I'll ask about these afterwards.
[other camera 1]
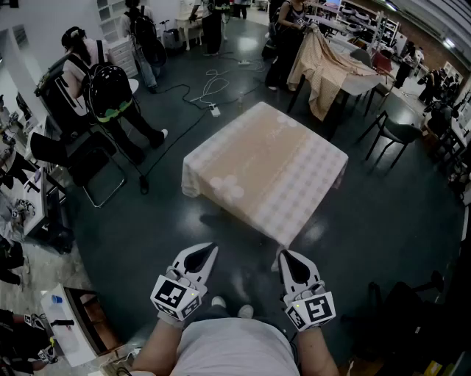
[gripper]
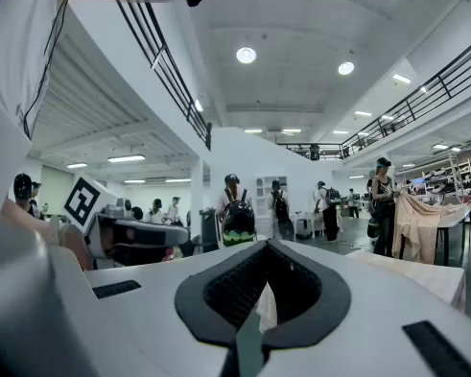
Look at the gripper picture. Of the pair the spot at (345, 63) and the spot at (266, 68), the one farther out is the spot at (266, 68).
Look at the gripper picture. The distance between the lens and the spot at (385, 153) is 2.96 m.
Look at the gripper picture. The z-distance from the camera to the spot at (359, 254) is 0.71 m.
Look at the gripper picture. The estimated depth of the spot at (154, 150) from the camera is 3.67 m.
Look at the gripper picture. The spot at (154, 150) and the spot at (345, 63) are 5.95 m apart.
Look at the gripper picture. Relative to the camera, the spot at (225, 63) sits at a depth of 4.01 m.
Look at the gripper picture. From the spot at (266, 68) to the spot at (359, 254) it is 5.89 m.
